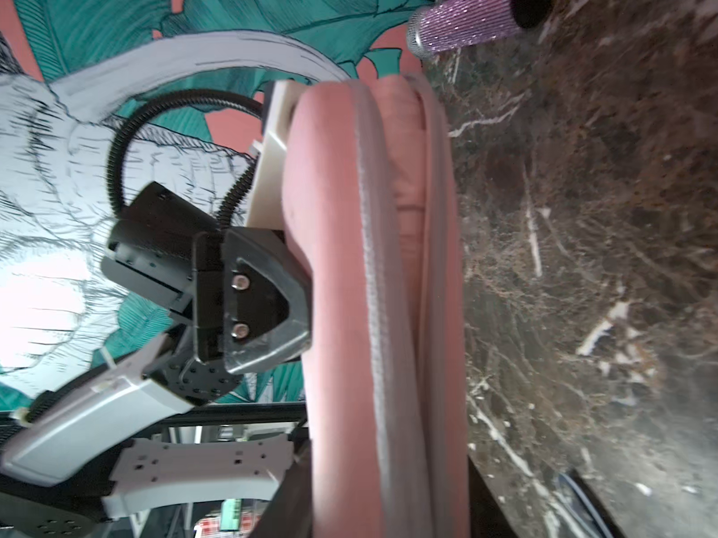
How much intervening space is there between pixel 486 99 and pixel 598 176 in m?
0.156

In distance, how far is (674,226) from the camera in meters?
0.126

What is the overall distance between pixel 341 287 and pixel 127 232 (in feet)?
0.634

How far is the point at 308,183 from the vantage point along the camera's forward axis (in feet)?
0.279

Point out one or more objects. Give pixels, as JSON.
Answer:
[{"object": "pink umbrella", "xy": [404, 154]}]

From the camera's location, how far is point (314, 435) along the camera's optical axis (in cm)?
6.9

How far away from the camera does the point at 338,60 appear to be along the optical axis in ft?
1.574

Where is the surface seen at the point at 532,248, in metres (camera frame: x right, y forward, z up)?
(0.127, 0.211, 0.014)

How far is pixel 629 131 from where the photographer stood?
0.149 metres

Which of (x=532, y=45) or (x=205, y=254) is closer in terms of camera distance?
(x=205, y=254)

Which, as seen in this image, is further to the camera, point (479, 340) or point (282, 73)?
point (282, 73)

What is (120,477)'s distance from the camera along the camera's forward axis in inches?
13.66

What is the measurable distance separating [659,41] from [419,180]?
6.55 inches

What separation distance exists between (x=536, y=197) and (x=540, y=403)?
135 mm

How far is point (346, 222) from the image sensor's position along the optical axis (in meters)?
0.074

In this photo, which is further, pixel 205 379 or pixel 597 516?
pixel 205 379

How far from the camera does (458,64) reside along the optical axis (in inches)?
13.50

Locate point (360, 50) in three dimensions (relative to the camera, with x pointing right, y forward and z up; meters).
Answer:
(0.005, 0.479, 0.317)
